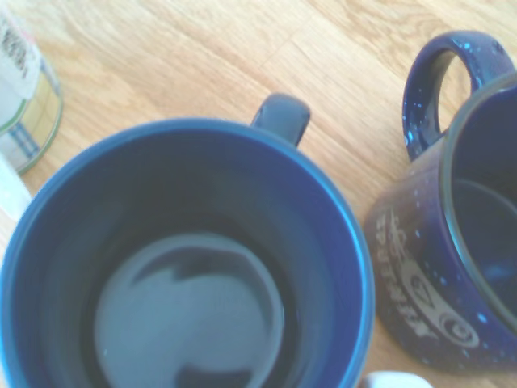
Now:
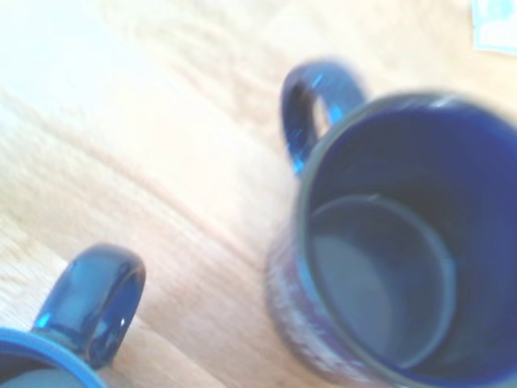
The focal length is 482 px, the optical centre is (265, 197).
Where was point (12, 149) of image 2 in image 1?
[149, 42]
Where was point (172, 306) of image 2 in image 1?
hidden
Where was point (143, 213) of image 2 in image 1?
hidden
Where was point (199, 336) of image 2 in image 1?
hidden
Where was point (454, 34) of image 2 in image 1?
out of view
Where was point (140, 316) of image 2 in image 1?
hidden
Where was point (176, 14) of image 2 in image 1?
out of view
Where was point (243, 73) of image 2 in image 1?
out of view
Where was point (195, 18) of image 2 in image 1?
out of view
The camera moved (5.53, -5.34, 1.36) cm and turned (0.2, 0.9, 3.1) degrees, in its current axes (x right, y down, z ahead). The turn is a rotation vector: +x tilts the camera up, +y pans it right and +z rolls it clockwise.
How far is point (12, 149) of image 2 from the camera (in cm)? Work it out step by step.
Match in image 1: (149, 42)
Lens distortion: small
Without the rotation = (149, 42) rotated by (-0.2, -0.9, -3.1) degrees = (133, 50)
Shift in x = 133 − 12 = 121 px
Pixels from centre = 133 − 265 = -132 px
Depth = (focal length × move right − pixels from centre × move ahead) / shift = (482 × 5.53 − (-132) × 1.36) / 121 = (2665.46 − (-179.52)) / 121 = 2844.98 / 121 = 23.5 cm
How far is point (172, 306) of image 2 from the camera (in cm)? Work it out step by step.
Match in image 1: hidden, so can't triangulate
Depth ≈ 23.0 cm
